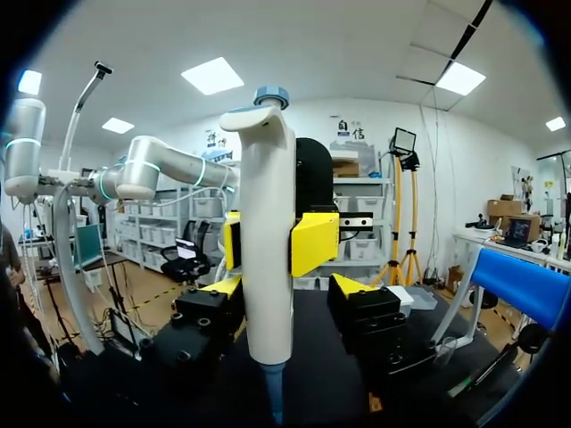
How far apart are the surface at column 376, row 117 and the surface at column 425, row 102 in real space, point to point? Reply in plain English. Straight-line distance, the surface at column 376, row 117 to the surface at column 425, row 102: 90.7 cm.
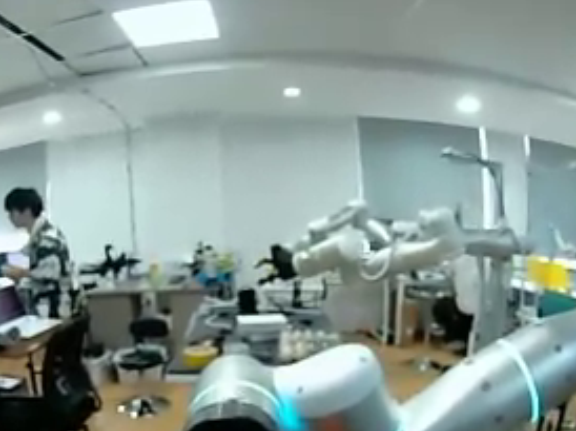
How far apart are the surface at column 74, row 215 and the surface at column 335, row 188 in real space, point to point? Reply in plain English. Straight-line distance, the surface at column 74, row 215 to the surface at column 335, row 188: 305.6 cm.
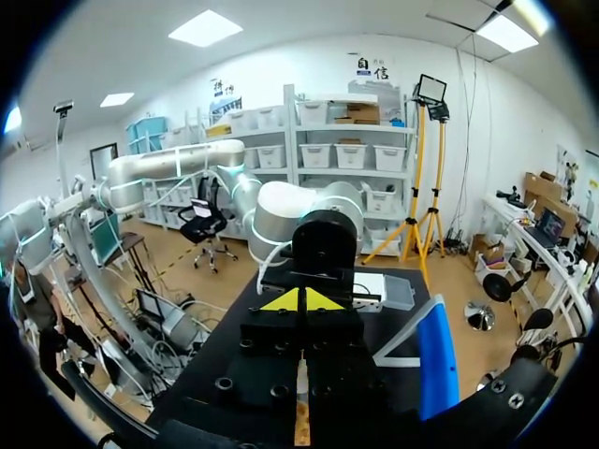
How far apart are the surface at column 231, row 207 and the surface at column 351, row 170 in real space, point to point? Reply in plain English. Straight-line distance, the surface at column 231, row 207 to the surface at column 351, row 170: 146.0 cm.
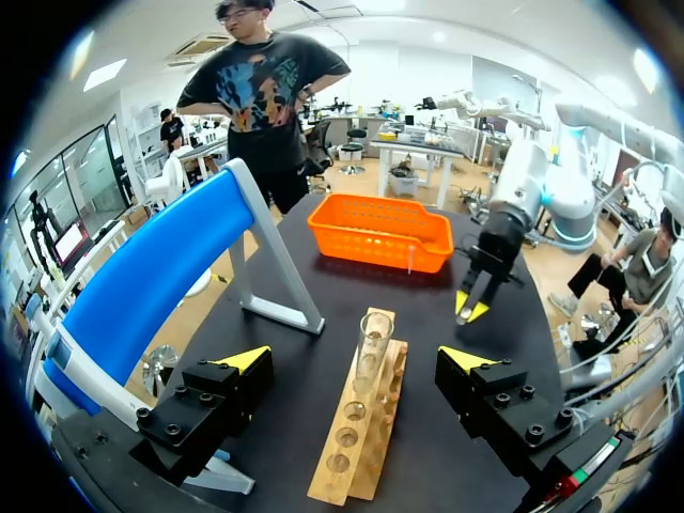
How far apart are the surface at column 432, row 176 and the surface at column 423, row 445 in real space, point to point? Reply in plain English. Straight-line distance, the surface at column 432, row 176 to the surface at column 423, row 445: 342.2 cm.
